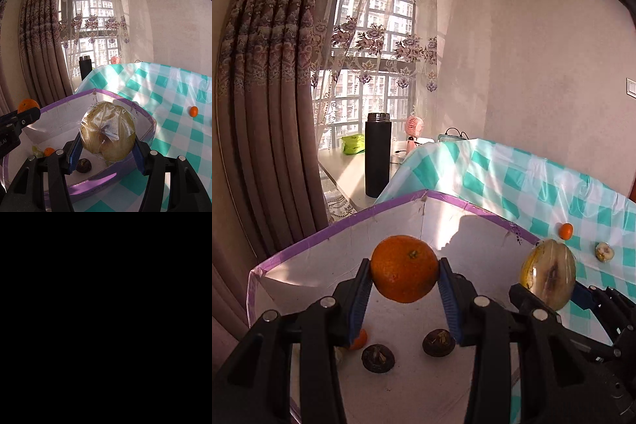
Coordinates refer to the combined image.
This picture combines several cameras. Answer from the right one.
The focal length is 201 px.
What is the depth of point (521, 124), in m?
0.885
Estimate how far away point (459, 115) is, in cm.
95.6
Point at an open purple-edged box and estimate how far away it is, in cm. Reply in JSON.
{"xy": [342, 225], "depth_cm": 26.1}
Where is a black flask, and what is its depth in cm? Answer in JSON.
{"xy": [377, 155], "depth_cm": 47.7}
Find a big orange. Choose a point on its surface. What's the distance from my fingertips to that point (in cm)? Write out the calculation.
Where the fingertips would meet: pixel (406, 266), depth ≈ 13.1 cm
Big orange: pixel (404, 268), depth ≈ 10.5 cm
Ahead = object depth - fingertip depth = 10.5 - 13.1 = -2.6 cm
Right of the fingertips ≈ -0.1 cm
Down from the fingertips ≈ -0.5 cm
Total distance = sqrt(ahead^2 + right^2 + down^2) = sqrt((-2.6)^2 + (-0.1)^2 + (-0.5)^2) = 2.6 cm
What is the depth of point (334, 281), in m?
0.285
